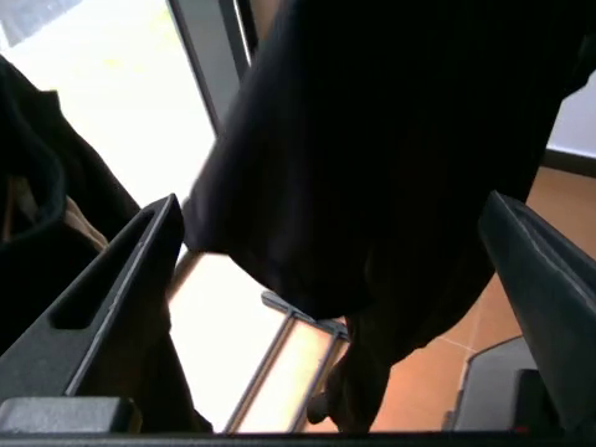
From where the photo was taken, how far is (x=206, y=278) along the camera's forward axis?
1.431 m

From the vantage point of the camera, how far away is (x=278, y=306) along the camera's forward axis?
1.307 m

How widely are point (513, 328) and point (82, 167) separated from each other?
3.842 feet

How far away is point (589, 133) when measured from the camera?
1.336m

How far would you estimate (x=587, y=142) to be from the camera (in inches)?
53.50

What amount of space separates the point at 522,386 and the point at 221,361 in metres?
0.824

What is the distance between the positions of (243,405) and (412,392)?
476 mm

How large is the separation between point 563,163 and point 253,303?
4.004ft

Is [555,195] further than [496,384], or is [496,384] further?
[555,195]

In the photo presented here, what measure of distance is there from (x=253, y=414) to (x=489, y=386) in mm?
632

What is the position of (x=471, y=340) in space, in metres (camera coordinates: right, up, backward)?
(0.501, -0.339, -1.152)

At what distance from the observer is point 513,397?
0.852 m

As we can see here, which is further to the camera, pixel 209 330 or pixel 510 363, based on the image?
pixel 209 330

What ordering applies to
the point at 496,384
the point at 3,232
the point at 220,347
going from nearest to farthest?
the point at 3,232 < the point at 496,384 < the point at 220,347

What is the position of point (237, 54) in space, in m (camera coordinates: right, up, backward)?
(-0.180, 0.510, -1.210)

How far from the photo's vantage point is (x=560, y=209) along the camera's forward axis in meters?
1.370

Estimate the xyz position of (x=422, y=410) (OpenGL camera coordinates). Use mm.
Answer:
(332, -497, -1061)

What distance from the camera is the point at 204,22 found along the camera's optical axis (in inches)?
45.12

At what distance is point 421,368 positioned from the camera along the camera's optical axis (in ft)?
3.699

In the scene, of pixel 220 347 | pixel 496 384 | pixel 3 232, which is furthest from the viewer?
pixel 220 347

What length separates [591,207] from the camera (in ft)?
4.460

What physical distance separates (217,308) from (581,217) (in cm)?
127.0
